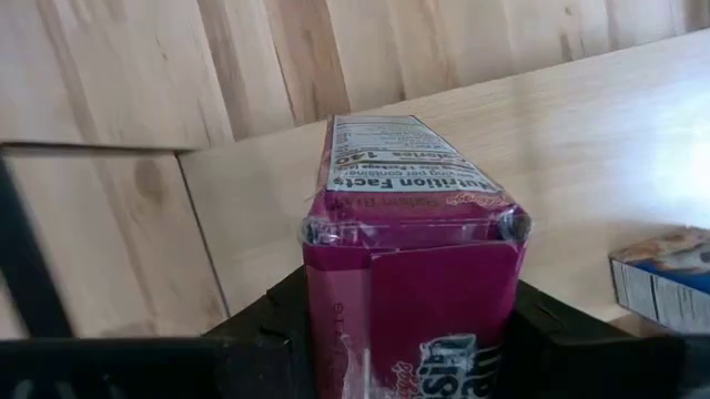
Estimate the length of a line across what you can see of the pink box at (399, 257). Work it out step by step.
Real size ≈ 3.9 cm
Endpoints: (303, 257), (523, 257)
Apparent size = 523 - 303 = 220 px
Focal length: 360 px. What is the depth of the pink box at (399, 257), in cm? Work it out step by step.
Distance from the camera = focal length · real size / apparent size = 360 · 3.9 / 220 = 6.4 cm
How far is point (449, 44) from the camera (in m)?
0.278
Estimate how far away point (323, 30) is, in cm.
26.4
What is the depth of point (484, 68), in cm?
28.5
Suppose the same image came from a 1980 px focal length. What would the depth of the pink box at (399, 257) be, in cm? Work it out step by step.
Distance from the camera = focal length · real size / apparent size = 1980 · 3.9 / 220 = 35.1 cm
